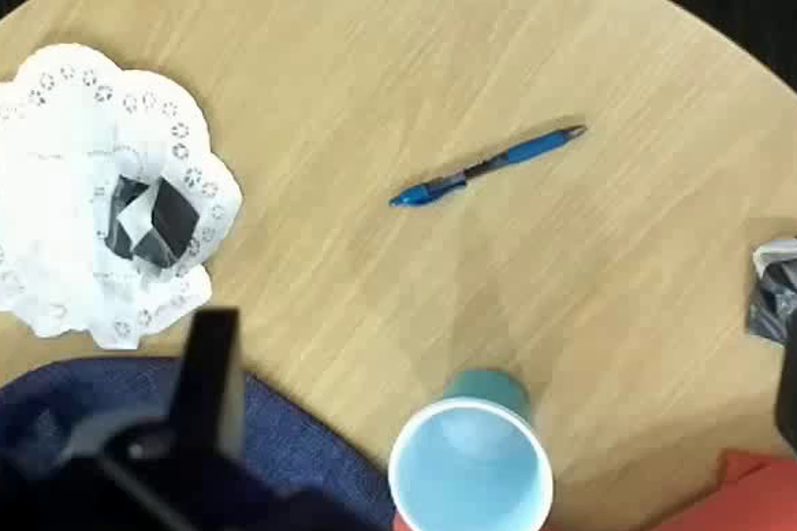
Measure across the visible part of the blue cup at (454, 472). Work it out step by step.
Real size ~ 10.6 cm
Endpoints: (392, 495), (539, 443)
Apparent size = sqrt((539 - 392)**2 + (495 - 443)**2) = 156 px
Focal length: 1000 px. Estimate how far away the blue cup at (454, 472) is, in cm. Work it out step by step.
Distance = focal length * real size / apparent size = 1000 * 10.6 / 156 = 67.9 cm
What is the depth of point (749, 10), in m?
1.443
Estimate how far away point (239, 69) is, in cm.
71.9
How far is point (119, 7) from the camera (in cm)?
72.8
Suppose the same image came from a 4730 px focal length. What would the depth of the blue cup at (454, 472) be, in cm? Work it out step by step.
Distance = focal length * real size / apparent size = 4730 * 10.6 / 156 = 321.4 cm
